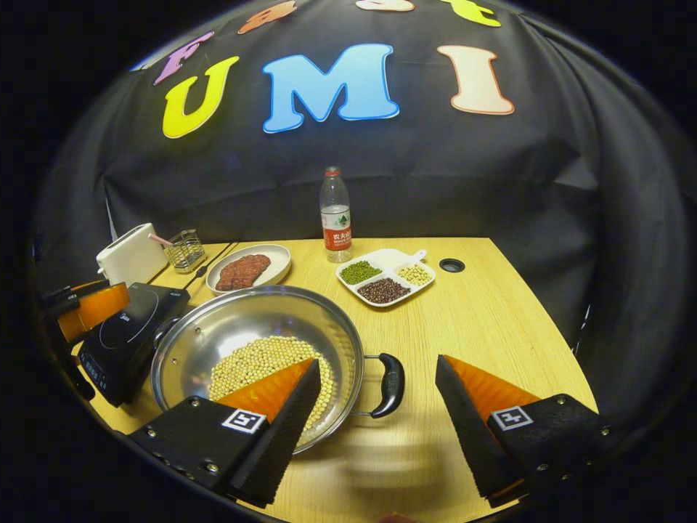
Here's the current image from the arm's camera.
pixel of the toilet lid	toilet lid not found
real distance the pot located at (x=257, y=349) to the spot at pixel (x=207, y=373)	0.09 metres
